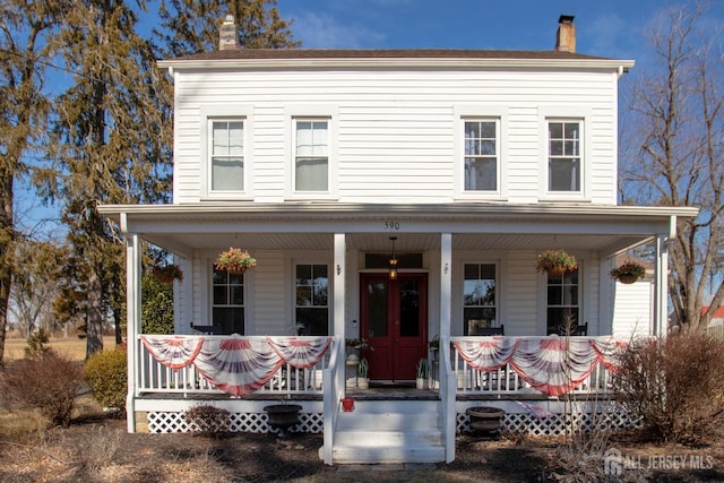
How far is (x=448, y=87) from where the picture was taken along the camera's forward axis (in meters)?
10.8

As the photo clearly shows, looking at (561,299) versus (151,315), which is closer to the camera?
(561,299)

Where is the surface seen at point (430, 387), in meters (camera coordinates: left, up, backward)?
(-1.23, -2.62, -10.12)

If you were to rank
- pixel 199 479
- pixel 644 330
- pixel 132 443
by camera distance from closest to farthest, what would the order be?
pixel 199 479 < pixel 132 443 < pixel 644 330

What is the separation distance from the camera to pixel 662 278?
9031 mm

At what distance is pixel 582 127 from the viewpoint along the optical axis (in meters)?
10.8

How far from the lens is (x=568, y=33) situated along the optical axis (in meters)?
12.8

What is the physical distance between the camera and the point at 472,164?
422 inches

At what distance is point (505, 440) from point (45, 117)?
15.7 meters

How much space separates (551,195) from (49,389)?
9.22 metres

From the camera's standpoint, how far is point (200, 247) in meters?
11.0

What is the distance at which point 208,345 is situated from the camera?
348 inches

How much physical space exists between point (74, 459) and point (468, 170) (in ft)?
25.8

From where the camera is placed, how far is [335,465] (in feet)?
24.1

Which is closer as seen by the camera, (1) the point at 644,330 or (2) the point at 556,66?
(2) the point at 556,66

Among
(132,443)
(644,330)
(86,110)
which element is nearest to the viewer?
(132,443)

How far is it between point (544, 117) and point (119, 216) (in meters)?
7.84

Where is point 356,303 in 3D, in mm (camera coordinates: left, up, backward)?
(99, -1215, -10992)

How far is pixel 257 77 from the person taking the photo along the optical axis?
10875 mm

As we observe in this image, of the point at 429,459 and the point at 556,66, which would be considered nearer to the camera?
the point at 429,459

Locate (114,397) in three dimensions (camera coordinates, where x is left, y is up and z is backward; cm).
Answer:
(420, -265, -955)

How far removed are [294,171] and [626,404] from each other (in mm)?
6765

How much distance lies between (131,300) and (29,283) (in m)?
9.44
